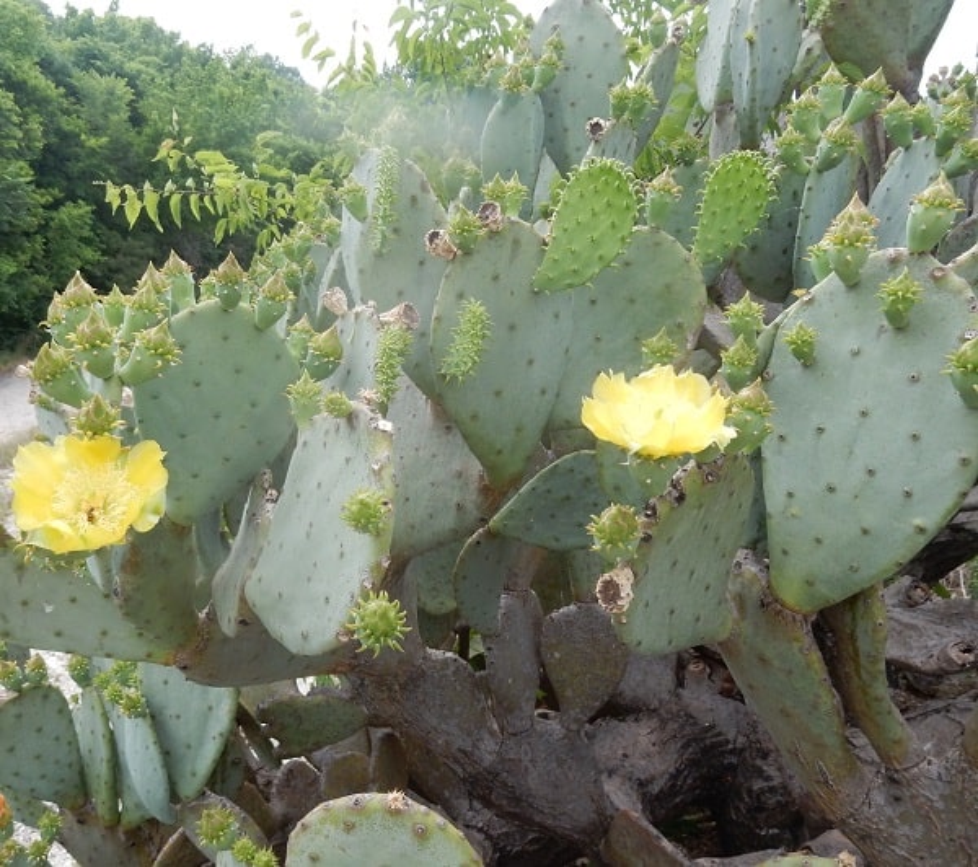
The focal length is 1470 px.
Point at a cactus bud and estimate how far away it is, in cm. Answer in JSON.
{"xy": [850, 240], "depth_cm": 90.1}
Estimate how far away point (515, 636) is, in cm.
119.4
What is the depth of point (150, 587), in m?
0.939
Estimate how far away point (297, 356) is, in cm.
98.2
